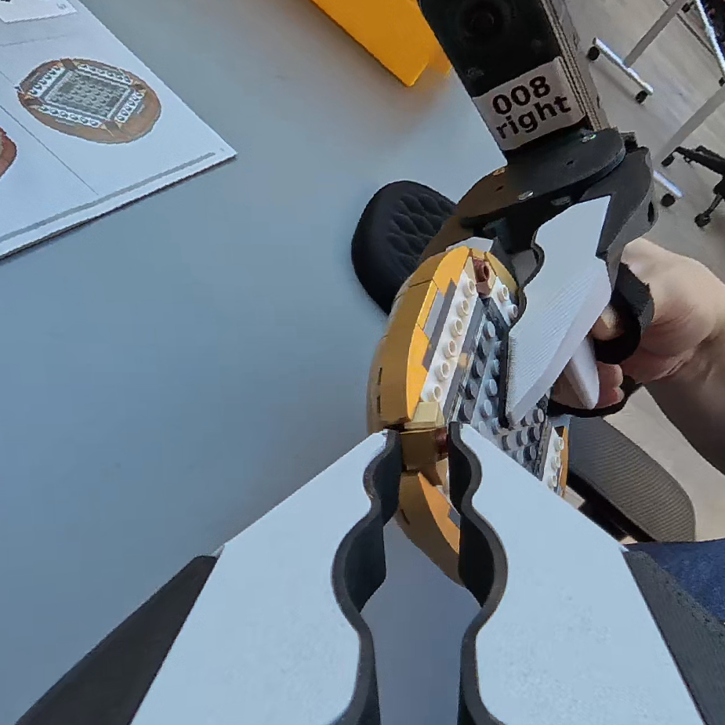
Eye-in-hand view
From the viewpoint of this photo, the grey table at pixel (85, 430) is 0.257m away.
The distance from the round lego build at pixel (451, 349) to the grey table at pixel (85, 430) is 0.160m.
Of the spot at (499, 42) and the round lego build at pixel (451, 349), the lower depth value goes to the round lego build at pixel (451, 349).
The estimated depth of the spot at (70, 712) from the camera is 0.069m.
